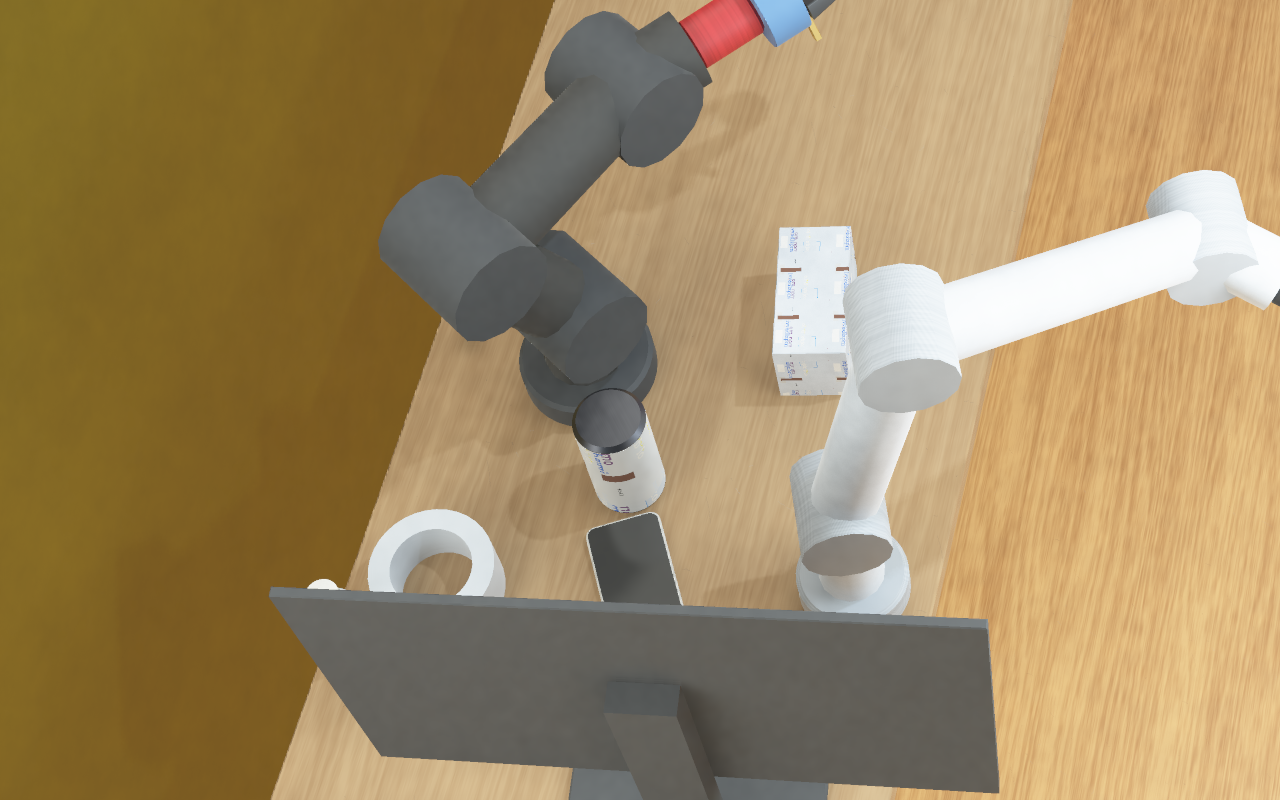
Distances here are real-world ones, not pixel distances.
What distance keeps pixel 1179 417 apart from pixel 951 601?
40.8cm

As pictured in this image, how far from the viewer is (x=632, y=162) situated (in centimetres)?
200.9

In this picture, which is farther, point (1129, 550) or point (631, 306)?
point (1129, 550)

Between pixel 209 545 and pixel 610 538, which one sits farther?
pixel 209 545

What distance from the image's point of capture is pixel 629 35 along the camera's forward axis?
6.571ft

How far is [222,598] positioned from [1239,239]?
1283 mm

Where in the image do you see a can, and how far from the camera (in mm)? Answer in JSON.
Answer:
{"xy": [619, 450], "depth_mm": 1974}

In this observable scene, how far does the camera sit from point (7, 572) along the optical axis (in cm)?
212.8

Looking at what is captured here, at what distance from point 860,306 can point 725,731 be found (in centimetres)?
35.5

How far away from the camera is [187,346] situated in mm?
2410

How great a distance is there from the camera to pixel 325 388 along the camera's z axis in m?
2.777

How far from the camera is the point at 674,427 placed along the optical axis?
2115 millimetres

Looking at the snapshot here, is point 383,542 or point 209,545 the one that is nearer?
point 383,542

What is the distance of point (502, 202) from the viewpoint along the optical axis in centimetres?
189.5

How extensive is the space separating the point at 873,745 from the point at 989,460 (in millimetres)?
1383

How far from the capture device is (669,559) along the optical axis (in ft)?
6.686

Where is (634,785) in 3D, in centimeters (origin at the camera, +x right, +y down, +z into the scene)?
(-0.5, 32.8, 193.3)

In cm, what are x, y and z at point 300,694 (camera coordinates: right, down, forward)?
(-42.5, 36.9, 284.4)
